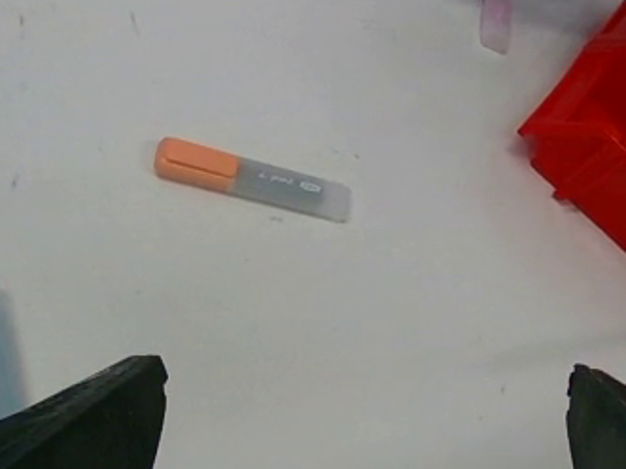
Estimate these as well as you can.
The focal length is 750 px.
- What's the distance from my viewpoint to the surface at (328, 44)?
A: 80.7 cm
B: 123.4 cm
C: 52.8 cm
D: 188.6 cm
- C: 52.8 cm
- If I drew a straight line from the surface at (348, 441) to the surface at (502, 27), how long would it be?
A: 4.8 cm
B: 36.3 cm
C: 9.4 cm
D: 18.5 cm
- B: 36.3 cm
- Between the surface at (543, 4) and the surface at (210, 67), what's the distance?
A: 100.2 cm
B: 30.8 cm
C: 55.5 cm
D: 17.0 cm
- B: 30.8 cm
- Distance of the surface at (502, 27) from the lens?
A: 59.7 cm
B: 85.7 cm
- A: 59.7 cm
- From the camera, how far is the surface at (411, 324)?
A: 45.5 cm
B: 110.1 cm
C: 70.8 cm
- A: 45.5 cm
